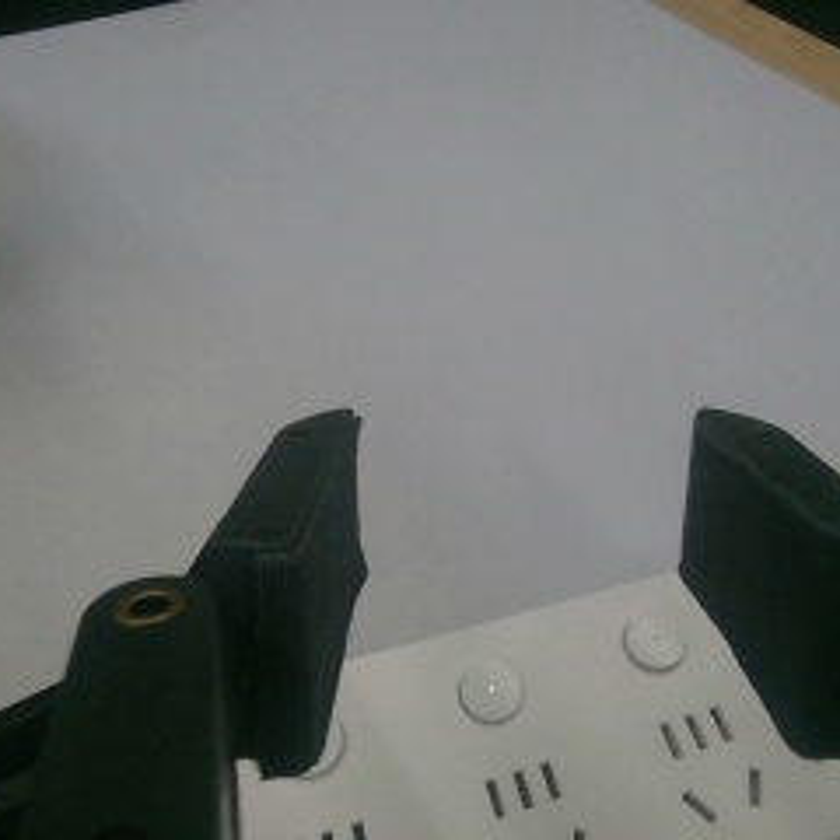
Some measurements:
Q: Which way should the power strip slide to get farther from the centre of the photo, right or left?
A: right
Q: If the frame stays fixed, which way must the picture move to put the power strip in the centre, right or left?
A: left
